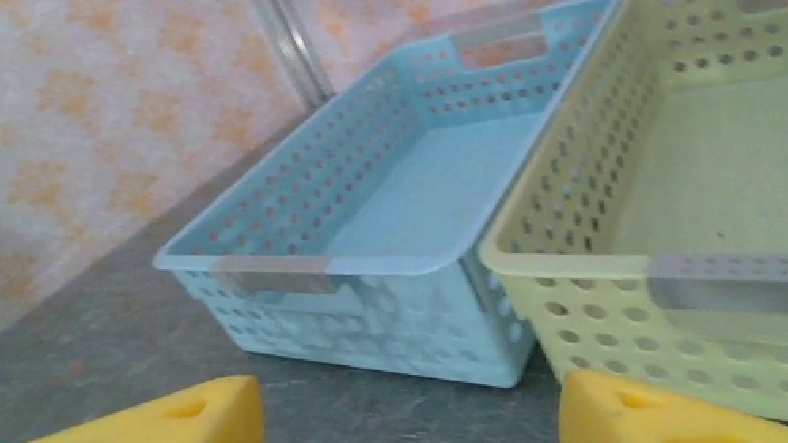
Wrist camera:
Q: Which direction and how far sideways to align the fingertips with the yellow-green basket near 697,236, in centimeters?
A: 14.5 centimeters to the right
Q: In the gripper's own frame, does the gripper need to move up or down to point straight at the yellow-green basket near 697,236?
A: down
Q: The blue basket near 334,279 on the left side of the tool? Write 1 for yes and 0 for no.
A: 1
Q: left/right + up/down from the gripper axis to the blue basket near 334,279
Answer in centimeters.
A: 3.1 centimeters to the left; 8.4 centimeters down
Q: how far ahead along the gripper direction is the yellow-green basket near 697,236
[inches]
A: 7.6 inches
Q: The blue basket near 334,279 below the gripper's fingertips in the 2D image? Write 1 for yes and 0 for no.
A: 0
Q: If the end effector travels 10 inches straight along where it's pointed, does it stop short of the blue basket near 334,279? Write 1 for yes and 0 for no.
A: 0
